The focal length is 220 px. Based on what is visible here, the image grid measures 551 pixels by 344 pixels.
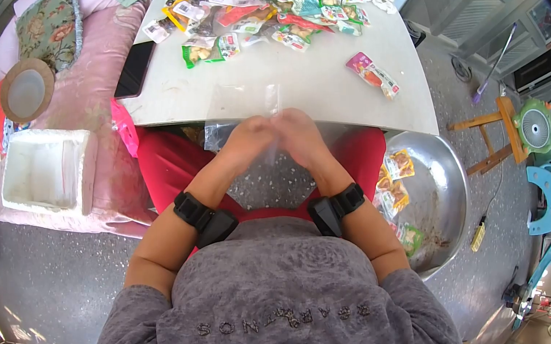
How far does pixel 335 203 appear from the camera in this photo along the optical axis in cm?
33.5

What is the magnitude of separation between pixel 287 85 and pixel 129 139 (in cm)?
35.8

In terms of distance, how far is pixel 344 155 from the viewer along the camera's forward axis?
443mm

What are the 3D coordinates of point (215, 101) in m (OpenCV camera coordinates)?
(-0.119, -0.144, 0.421)

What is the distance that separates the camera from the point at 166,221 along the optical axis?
0.281 m

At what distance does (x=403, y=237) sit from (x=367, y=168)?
0.644 meters

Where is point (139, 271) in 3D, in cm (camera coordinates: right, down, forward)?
(-18.4, 13.4, 23.9)

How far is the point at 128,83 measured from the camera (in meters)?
0.403

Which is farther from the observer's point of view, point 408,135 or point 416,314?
point 408,135

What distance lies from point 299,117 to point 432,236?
3.305ft

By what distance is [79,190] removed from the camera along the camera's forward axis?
0.368m

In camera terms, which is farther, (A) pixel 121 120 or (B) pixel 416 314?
(A) pixel 121 120

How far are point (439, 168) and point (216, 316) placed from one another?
3.771ft

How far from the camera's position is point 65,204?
1.178 ft

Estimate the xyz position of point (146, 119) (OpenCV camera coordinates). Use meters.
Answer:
(-0.271, -0.116, 0.408)

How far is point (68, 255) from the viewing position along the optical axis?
72.4 cm

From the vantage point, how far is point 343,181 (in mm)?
334

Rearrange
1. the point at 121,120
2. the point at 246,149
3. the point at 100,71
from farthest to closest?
the point at 100,71 > the point at 121,120 > the point at 246,149

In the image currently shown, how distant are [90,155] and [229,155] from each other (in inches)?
15.29

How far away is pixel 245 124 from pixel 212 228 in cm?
16.2

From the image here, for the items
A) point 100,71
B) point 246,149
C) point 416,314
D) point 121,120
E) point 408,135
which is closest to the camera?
point 416,314

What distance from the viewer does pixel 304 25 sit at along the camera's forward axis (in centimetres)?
43.0
